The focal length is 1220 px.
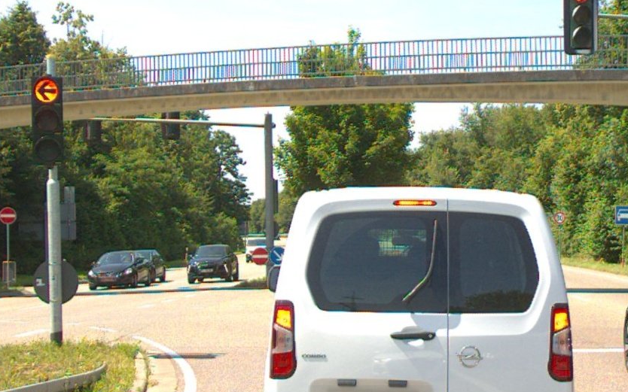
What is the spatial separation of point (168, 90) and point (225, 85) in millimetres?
1999

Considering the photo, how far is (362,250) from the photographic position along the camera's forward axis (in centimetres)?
821

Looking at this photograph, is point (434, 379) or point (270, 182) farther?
point (270, 182)

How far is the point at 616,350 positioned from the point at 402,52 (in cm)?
2101

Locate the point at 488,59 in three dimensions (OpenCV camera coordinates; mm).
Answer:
(5628, -4215, 39111)

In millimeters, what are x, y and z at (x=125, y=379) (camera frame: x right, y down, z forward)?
(-1965, 1841, 12915)

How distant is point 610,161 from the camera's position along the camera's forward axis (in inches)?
2278

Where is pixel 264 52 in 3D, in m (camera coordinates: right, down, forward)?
(-1.53, -4.30, 38.79)

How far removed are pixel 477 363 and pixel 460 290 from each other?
0.38 m

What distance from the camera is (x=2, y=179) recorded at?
6334 centimetres

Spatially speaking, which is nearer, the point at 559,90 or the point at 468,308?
the point at 468,308

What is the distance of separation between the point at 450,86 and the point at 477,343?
31.3 metres

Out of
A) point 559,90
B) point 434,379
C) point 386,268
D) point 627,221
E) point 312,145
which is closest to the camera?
point 434,379

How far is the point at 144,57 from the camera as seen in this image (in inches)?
1590

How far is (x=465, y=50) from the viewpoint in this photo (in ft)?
120

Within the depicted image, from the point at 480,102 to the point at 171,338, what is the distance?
20.4 meters

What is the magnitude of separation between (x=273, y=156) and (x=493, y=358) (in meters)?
43.7

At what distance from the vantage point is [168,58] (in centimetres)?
4009

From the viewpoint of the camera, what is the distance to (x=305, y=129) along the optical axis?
49.9 metres

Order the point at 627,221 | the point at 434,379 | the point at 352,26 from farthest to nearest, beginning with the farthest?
the point at 352,26
the point at 627,221
the point at 434,379

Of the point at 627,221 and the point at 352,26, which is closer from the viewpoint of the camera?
the point at 627,221

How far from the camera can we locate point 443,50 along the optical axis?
36.8 meters

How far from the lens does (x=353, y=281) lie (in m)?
8.19
